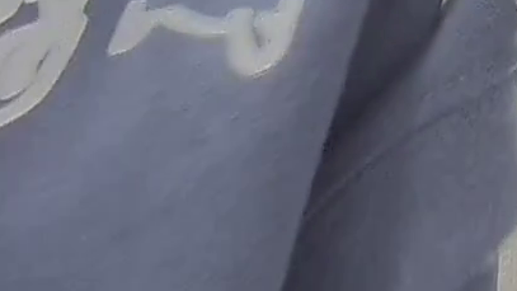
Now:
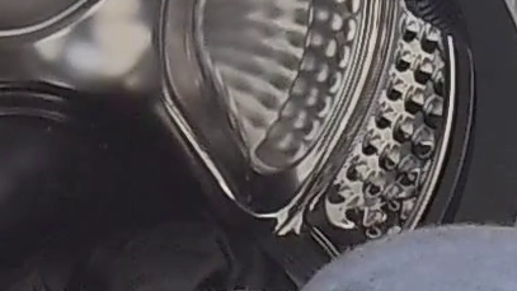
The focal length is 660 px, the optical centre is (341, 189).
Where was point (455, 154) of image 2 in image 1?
hidden
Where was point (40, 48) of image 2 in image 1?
out of view
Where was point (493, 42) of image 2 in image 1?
out of view
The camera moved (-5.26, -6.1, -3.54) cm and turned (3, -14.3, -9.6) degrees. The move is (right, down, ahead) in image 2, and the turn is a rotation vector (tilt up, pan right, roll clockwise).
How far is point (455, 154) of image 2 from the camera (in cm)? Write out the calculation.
Same point in image 1: hidden, so can't triangulate
Depth ≈ 35.6 cm
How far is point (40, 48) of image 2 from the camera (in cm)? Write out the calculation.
Same point in image 1: out of view, so can't triangulate
Depth ≈ 42.5 cm
